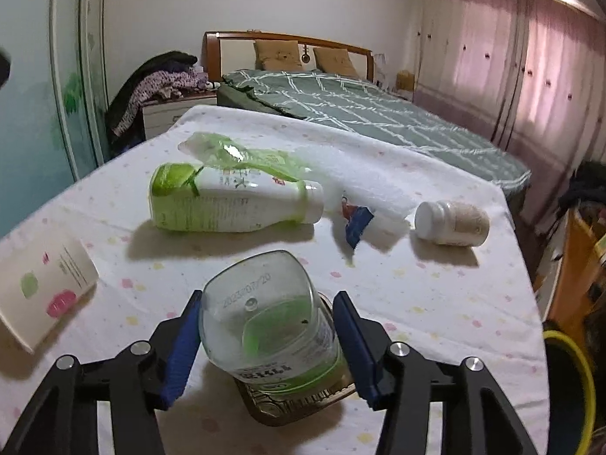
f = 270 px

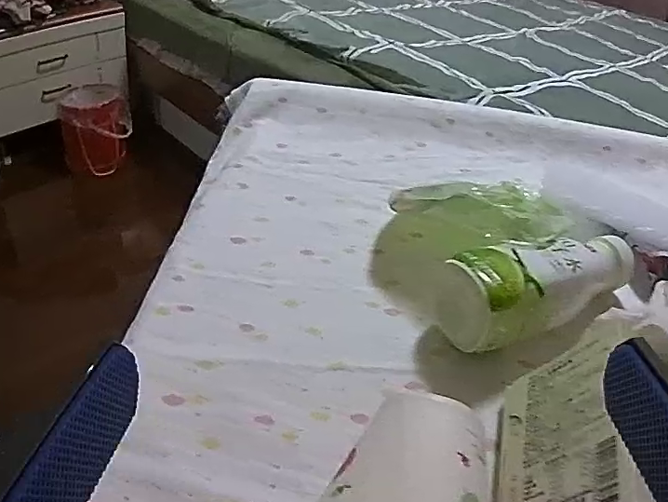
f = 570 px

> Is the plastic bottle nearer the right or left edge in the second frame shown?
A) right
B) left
A)
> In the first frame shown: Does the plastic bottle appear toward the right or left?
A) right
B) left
B)
